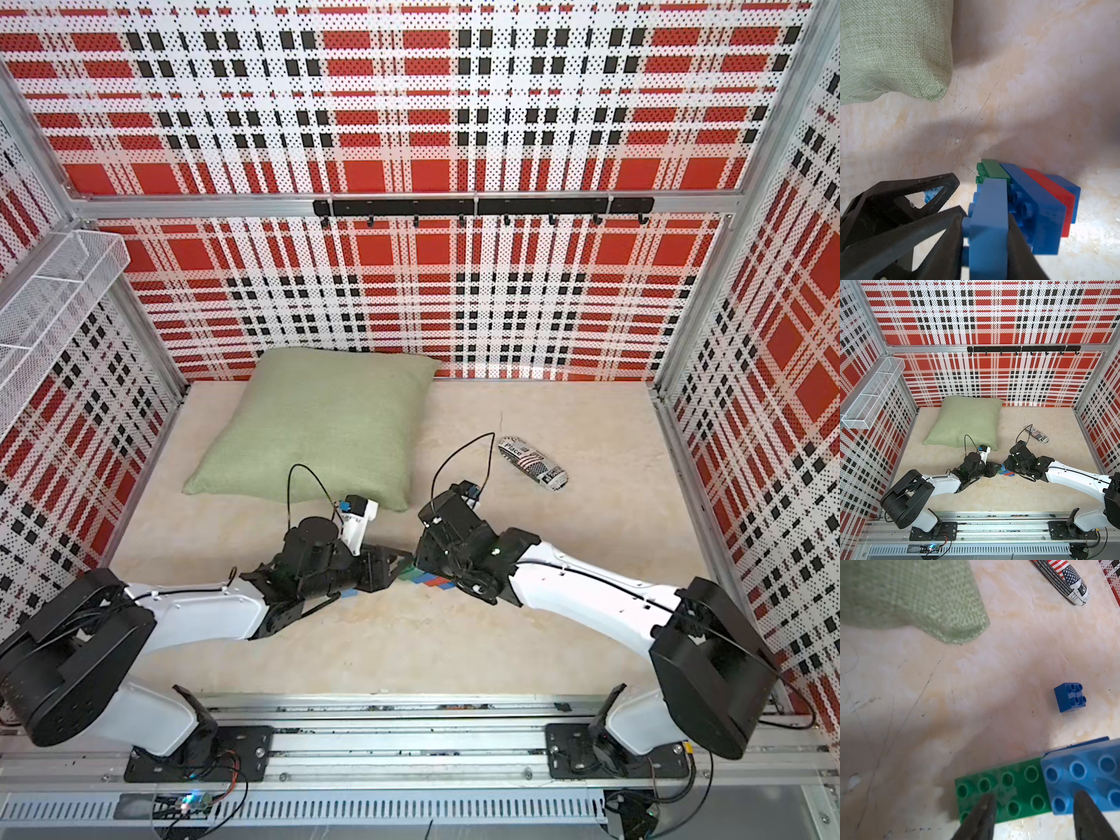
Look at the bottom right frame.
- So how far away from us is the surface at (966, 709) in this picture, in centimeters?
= 17.3
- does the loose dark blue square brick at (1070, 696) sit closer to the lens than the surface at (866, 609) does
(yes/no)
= No.
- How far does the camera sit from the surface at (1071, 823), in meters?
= 0.181
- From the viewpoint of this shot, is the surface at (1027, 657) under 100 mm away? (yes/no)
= No.
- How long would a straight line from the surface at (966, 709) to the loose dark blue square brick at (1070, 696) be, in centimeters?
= 12.6
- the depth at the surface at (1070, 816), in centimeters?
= 18.2
